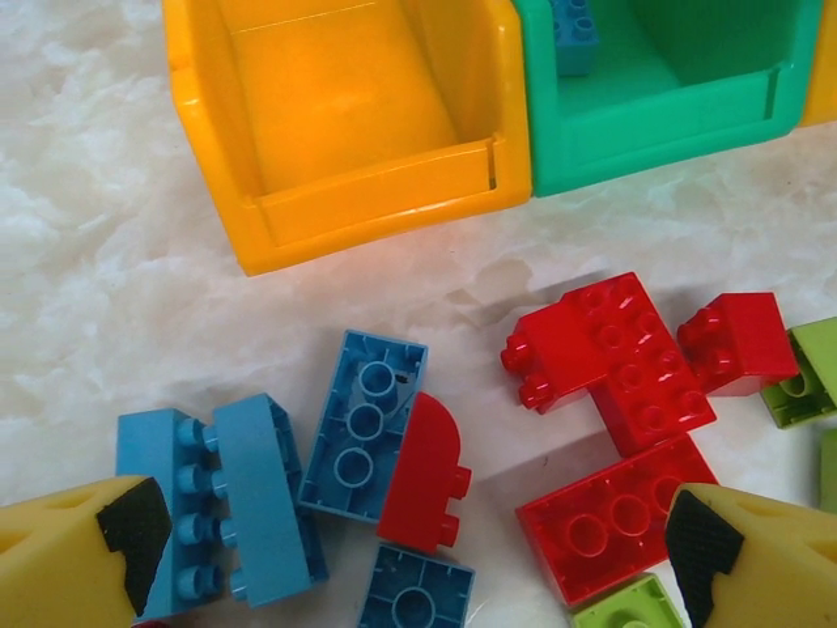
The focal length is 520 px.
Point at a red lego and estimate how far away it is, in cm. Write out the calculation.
Position in the image: (597, 530)
Opposite edges: (538, 560), (712, 474)
Apparent size = √((712 - 538)² + (560 - 474)²) = 194 px
Physical size ≈ 6.5 cm
Depth = focal length · physical size / apparent size = 520 · 6.5 / 194 = 17.4 cm
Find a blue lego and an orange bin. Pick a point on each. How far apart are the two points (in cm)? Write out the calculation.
Blue lego: pixel (379, 372), depth ≈ 19.0 cm
Orange bin: pixel (347, 123), depth ≈ 25.9 cm
Gap in the image plane ≈ 12.0 cm
Depth gap = 25.9 - 19.0 = 6.9 cm
Distance = √(gap in the image plane² + depth gap²) = √(12.0² + 6.9²) = 13.8 cm
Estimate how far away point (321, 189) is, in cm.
19.4
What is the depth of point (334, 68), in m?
0.274
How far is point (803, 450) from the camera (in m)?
0.194
